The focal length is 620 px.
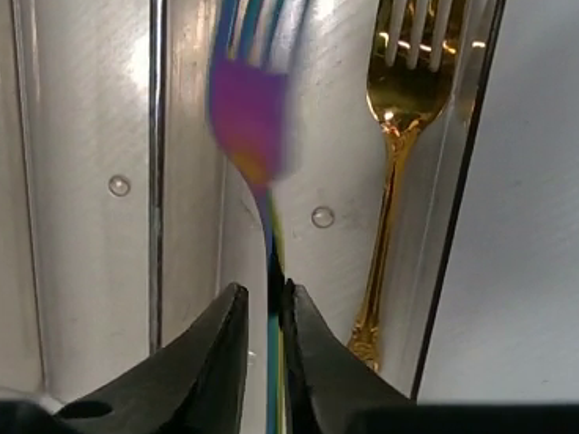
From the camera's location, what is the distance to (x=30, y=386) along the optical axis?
28.3 centimetres

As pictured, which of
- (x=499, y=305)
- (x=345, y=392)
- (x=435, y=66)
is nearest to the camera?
(x=345, y=392)

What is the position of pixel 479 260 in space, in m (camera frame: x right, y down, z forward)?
(0.067, 0.015, 0.218)

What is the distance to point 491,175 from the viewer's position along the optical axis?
0.676 feet

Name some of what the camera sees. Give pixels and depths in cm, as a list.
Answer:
- iridescent purple fork (247,112): 21.2 cm
- gold fork (409,80): 19.6 cm

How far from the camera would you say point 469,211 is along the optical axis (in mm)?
212

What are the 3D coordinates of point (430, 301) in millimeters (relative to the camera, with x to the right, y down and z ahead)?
(52, 31, 227)

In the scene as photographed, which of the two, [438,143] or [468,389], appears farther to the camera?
[468,389]

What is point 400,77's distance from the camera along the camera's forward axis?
196 mm

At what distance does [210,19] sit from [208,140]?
0.041m

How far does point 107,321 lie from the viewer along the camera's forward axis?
0.853 ft

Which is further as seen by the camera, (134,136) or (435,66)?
(134,136)

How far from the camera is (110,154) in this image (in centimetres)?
23.1

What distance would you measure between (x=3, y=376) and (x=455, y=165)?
22.3cm

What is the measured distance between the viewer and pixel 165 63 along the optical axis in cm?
21.4

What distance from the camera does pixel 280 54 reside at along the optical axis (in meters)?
0.204

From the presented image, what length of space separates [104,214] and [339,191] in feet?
0.305

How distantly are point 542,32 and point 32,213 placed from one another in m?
0.197
